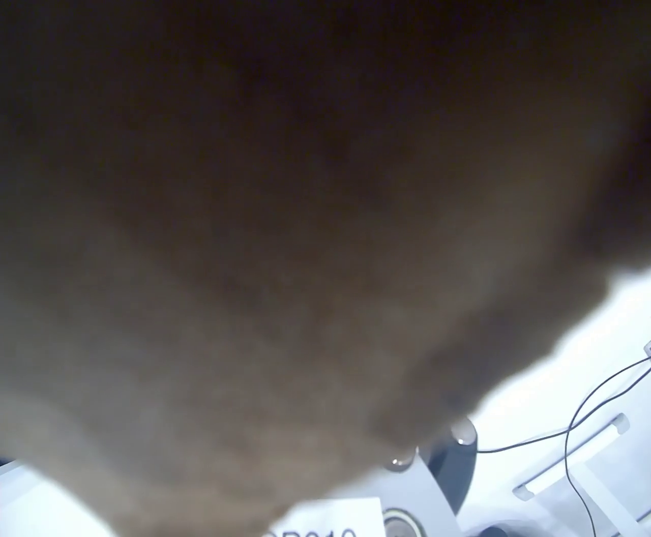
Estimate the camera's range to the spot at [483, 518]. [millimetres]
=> 858
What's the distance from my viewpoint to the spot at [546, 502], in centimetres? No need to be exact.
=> 85
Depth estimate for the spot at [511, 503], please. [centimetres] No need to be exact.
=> 85
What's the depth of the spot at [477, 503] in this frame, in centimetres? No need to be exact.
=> 83
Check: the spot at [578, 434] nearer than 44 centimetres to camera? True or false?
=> false
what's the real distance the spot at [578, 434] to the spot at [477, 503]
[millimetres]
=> 437
